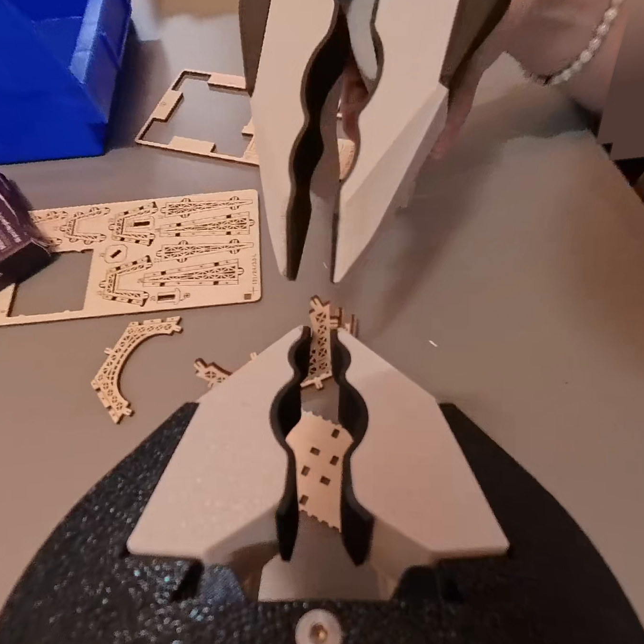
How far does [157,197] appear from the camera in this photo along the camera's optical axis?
28.3 cm

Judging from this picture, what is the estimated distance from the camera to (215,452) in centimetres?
7.9

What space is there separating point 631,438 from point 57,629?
0.237 meters

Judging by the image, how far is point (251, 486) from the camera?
0.233ft

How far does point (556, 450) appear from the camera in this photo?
0.605ft

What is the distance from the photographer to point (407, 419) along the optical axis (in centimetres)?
8.9

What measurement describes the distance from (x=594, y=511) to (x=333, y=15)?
228 mm

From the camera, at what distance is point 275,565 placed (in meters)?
0.163

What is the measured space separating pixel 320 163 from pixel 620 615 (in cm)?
16.5

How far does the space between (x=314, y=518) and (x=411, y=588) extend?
0.133 meters

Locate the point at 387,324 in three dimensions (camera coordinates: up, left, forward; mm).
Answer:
(-4, -39, 225)

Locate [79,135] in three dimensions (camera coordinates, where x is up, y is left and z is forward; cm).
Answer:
(12.7, 17.0, 28.9)

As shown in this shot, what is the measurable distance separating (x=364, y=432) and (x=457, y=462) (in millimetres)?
21

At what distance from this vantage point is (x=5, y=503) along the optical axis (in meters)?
0.182

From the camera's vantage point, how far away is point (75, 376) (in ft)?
0.709

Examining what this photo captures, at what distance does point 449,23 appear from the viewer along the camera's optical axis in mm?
127

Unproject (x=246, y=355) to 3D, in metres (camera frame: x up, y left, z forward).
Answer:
(-0.021, 0.043, 0.219)
